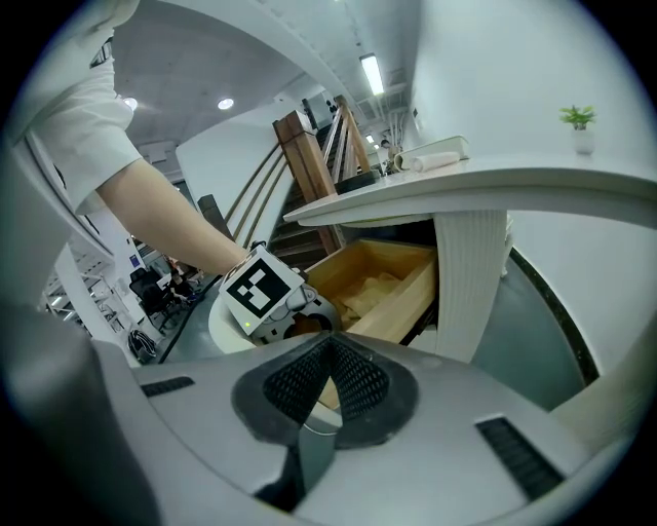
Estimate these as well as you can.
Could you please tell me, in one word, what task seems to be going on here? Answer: Opening
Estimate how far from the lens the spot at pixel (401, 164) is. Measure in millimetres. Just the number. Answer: 330
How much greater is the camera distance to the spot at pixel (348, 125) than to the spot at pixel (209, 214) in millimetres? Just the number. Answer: 714
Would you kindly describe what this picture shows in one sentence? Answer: A fisheye view from a gripper shows a person's arm with a device bearing a black-and-white marker at the wrist, beside an open wooden drawer under a white counter, with a staircase and an office-like space behind.
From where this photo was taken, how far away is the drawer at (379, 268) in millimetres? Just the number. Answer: 394
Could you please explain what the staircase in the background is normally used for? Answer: It is normally used for walking up and down between different levels.
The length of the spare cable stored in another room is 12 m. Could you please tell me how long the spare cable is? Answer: The spare cable is 12 m long.
